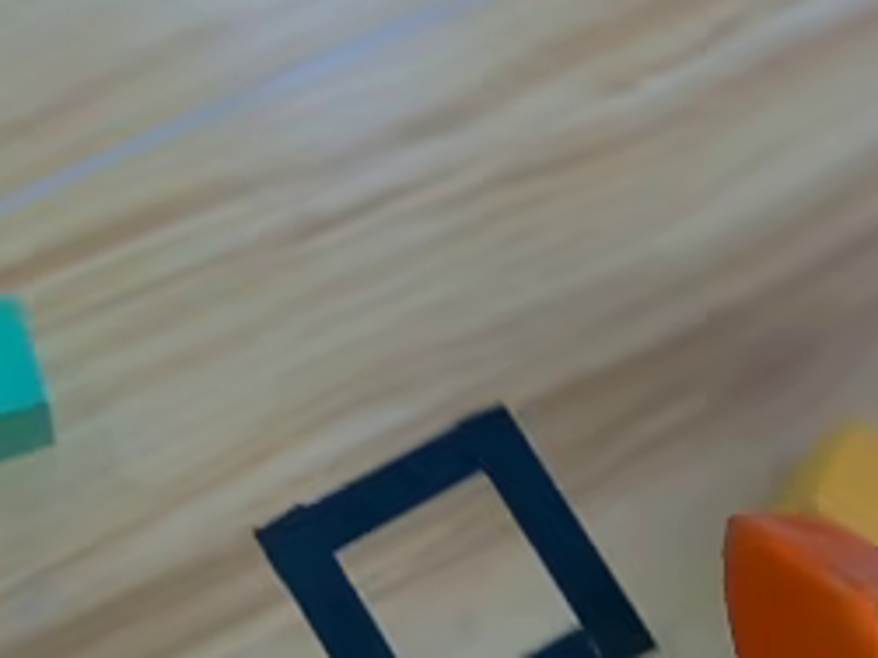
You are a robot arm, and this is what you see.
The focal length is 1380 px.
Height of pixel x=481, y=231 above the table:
0.0 centimeters
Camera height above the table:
45.2 centimeters
